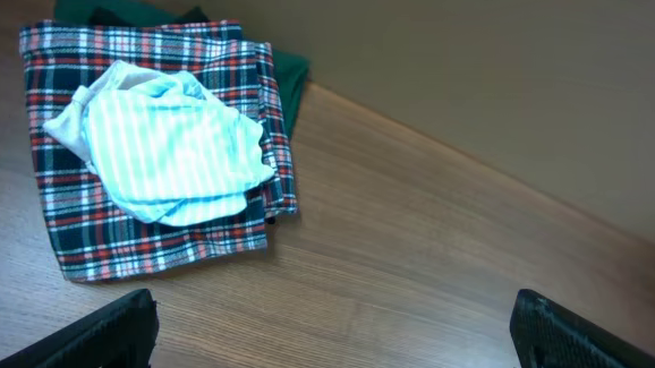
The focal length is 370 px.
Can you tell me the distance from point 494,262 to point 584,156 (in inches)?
7.92

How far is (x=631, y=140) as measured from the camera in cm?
46.9

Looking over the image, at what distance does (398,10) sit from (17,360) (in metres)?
0.42

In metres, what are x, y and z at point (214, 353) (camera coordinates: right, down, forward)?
(-0.117, 0.177, 0.387)

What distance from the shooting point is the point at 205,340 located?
389mm

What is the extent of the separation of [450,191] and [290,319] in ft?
1.00

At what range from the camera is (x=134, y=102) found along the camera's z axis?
311 millimetres

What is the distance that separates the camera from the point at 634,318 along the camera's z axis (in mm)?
612

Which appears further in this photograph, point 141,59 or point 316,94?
point 316,94

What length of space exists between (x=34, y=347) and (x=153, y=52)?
1.193 feet

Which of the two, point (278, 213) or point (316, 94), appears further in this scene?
point (316, 94)

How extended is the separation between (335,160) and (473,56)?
0.22 metres

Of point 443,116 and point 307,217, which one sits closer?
point 307,217

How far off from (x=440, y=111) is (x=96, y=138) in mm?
420

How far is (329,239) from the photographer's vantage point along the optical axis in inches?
18.56

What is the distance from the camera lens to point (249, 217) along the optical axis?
14.37 inches

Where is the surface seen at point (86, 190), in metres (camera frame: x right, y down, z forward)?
(-0.223, 0.006, 0.344)

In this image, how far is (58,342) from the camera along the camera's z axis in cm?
6.7

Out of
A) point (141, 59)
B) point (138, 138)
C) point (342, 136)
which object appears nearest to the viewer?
point (138, 138)

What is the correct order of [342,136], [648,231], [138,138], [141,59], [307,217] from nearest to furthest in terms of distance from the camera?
[138,138], [141,59], [307,217], [342,136], [648,231]

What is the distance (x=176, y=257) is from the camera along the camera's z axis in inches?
14.00

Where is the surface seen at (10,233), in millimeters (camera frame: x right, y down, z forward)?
(-306, 48, 361)

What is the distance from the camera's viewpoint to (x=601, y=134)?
1.555ft
